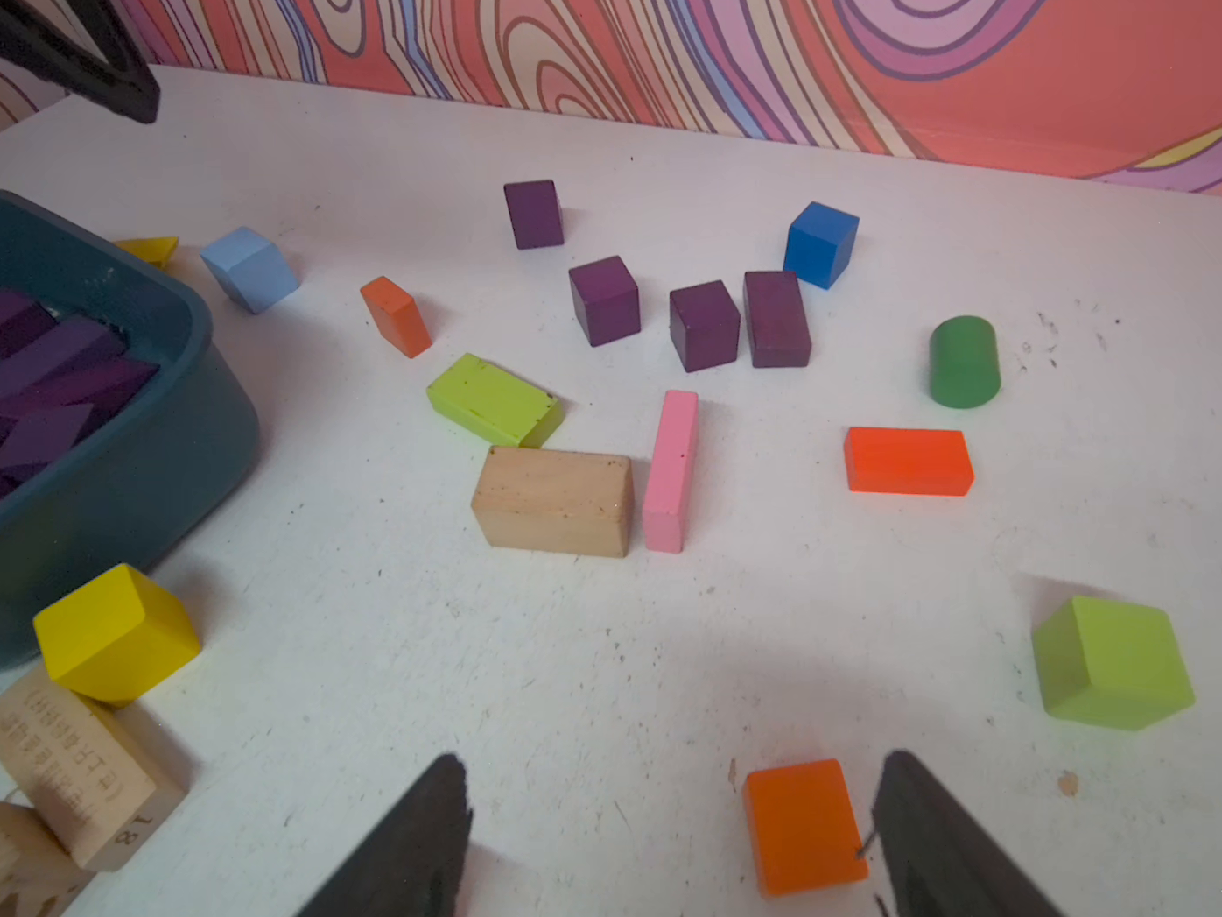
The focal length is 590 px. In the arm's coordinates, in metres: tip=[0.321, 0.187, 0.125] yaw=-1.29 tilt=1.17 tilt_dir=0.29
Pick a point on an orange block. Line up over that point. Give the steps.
Orange block: at (802, 822)
Going straight down, the gripper lands at: (674, 884)
Offset right in the image ~ 0.038 m
Offset up in the image ~ 0.013 m
Image right, in the arm's axes = (cos(yaw), sin(yaw)) = (cos(-1.29), sin(-1.29)) = (0.277, -0.961)
Image up, in the arm's axes = (-sin(yaw), cos(yaw)) = (0.961, 0.277)
Move = offset right * image right + offset up * image up = 0.038 * (0.277, -0.961) + 0.013 * (0.961, 0.277) = (0.023, -0.033) m
New position = tip + move = (0.321, 0.187) + (0.023, -0.033) = (0.344, 0.154) m
Distance to move = sqrt(0.023**2 + (-0.033)**2) = 0.040 m
Lined up to begin with (within 0.02 m)? 0.040 >= 0.02, so no
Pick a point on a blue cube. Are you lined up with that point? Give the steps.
Blue cube: at (821, 244)
Going straight down, the gripper lands at: (674, 884)
Offset right in the image ~ 0.081 m
Offset up in the image ~ 0.277 m
Image right, in the arm's axes = (cos(yaw), sin(yaw)) = (cos(-1.29), sin(-1.29)) = (0.277, -0.961)
Image up, in the arm's axes = (-sin(yaw), cos(yaw)) = (0.961, 0.277)
Move = offset right * image right + offset up * image up = 0.081 * (0.277, -0.961) + 0.277 * (0.961, 0.277) = (0.289, -0.001) m
New position = tip + move = (0.321, 0.187) + (0.289, -0.001) = (0.610, 0.186) m
Distance to move = sqrt(0.289**2 + (-0.001)**2) = 0.289 m
Lined up (within 0.02 m)? 0.289 >= 0.02, so no
